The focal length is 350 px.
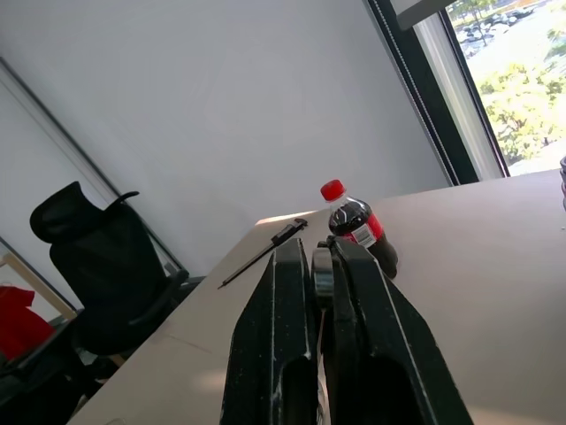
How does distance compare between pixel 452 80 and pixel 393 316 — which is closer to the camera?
pixel 393 316

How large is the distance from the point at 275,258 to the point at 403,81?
2.398 feet

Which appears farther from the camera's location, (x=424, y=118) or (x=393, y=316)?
(x=424, y=118)

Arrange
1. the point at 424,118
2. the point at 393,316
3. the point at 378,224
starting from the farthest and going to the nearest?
the point at 424,118 > the point at 378,224 > the point at 393,316

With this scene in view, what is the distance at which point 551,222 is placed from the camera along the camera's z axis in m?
0.374

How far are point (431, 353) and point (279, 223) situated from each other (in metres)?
0.784

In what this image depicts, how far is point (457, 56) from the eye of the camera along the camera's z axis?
31.07 inches

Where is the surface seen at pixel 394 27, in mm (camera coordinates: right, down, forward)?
(232, -373, 702)

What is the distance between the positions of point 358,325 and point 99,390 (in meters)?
0.771

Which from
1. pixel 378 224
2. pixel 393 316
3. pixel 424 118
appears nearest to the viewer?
pixel 393 316

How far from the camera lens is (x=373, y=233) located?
0.440 m

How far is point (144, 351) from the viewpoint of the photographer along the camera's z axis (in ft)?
2.303

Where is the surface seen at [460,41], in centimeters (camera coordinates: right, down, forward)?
(41.6, -39.3, 80.2)

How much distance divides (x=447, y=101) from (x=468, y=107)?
0.125 metres

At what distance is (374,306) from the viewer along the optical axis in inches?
2.63

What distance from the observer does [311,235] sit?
69.5 cm

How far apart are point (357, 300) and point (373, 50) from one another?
82.1cm

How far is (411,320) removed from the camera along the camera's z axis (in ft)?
0.216

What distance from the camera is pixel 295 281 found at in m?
0.074

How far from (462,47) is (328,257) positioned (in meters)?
0.924

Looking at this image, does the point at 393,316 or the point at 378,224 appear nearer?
the point at 393,316

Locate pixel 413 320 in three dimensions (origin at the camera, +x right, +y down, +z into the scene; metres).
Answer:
(0.025, 0.021, 0.066)

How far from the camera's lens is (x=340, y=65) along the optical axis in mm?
815
